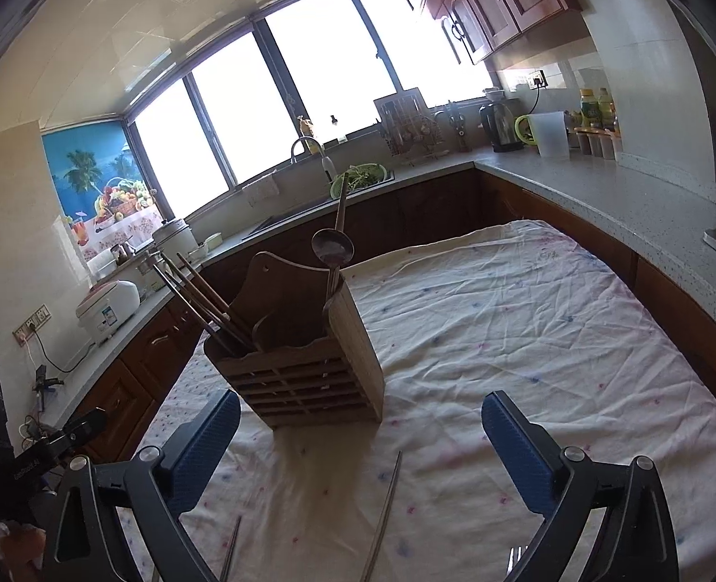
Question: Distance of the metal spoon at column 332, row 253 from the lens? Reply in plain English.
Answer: It's about 22.8 centimetres away.

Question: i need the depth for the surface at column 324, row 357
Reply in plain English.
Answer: 24.2 centimetres from the camera.

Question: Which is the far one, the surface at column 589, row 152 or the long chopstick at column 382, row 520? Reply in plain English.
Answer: The surface at column 589, row 152 is further.

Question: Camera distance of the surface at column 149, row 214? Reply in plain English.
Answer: 184.0 centimetres.

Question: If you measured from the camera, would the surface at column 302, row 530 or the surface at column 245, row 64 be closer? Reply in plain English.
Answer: That would be the surface at column 302, row 530.

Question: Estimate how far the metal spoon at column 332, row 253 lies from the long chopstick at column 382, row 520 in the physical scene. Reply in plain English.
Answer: They're about 22.0 centimetres apart.

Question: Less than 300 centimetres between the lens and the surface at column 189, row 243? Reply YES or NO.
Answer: YES

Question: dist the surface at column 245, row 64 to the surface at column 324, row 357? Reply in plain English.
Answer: They're about 220.6 centimetres apart.

